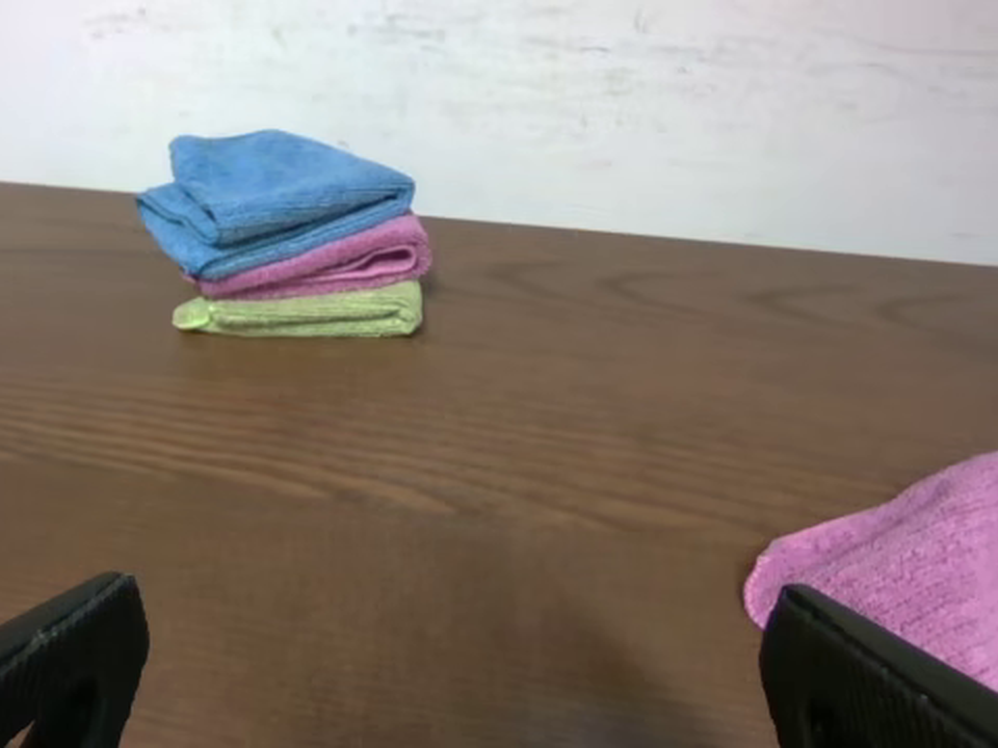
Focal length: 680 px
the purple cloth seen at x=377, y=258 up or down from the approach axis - Down.
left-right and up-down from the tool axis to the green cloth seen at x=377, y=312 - 4.7 centimeters to the left, 8.2 centimeters down.
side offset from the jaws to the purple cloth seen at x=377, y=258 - 4.9 centimeters to the left.
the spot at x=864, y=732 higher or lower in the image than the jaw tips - Lower.
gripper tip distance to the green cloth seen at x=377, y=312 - 34.8 centimeters.
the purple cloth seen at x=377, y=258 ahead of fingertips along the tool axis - 36.6 centimeters.
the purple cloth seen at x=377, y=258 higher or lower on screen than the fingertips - Higher.
